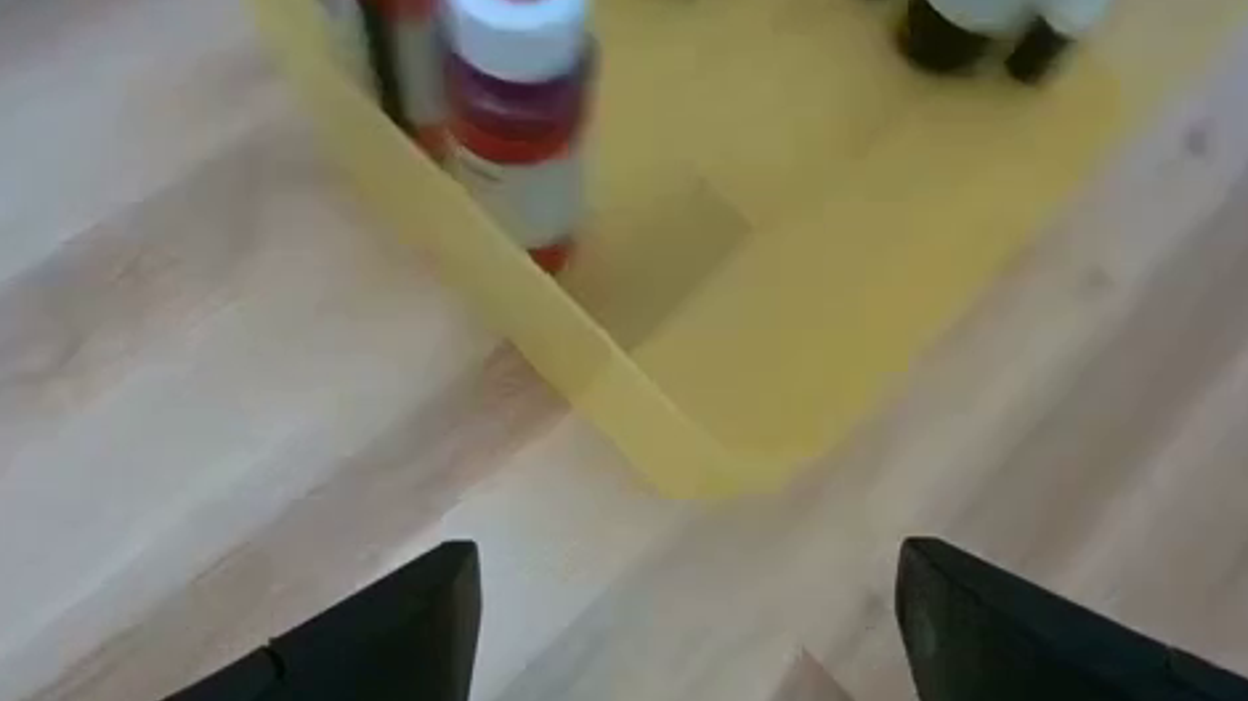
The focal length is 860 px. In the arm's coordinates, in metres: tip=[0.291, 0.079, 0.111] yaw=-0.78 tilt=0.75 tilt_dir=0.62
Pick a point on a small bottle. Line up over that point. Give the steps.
Small bottle: at (519, 57)
Spot straight below the gripper: (587, 683)
Gap right in the picture: about -0.026 m
Gap up in the picture: about 0.106 m
Picture right, in the arm's axes = (cos(yaw), sin(yaw)) = (cos(-0.78), sin(-0.78)) = (0.711, -0.703)
Picture up, in the arm's axes = (-sin(yaw), cos(yaw)) = (0.703, 0.711)
Move = gap right * picture right + gap up * picture up = -0.026 * (0.711, -0.703) + 0.106 * (0.703, 0.711) = (0.056, 0.094) m
New position = tip + move = (0.291, 0.079) + (0.056, 0.094) = (0.347, 0.173) m
Distance to move = sqrt(0.056^2 + 0.094^2) = 0.109 m
Lined up before the move (within 0.02 m)? 0.109 >= 0.02, so no
